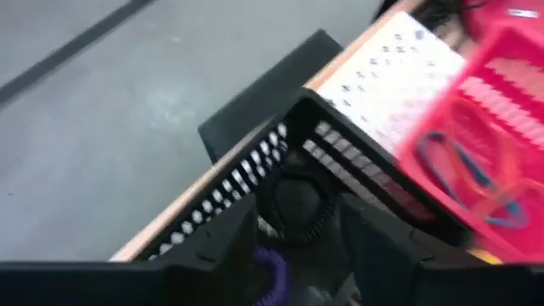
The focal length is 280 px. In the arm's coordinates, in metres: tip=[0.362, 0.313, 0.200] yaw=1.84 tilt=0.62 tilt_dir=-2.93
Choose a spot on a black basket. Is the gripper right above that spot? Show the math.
Black basket: pixel (312, 131)
Where the gripper would land: (286, 214)
Gap right in the image ≈ 0.012 m
Gap up in the image ≈ 0.044 m
Image right, in the arm's axes = (cos(yaw), sin(yaw)) = (cos(1.84), sin(1.84)) = (-0.266, 0.964)
Image up, in the arm's axes = (-sin(yaw), cos(yaw)) = (-0.964, -0.266)
Move = gap right × image right + gap up × image up = 0.012 × (-0.266, 0.964) + 0.044 × (-0.964, -0.266) = (-0.046, 0.000) m
New position = tip + move = (0.362, 0.313) + (-0.046, 0.000) = (0.316, 0.313) m
Length of the move = √((-0.046)² + 0.000²) = 0.046 m
Lined up (within 0.02 m)? 0.046 ≥ 0.02, so no
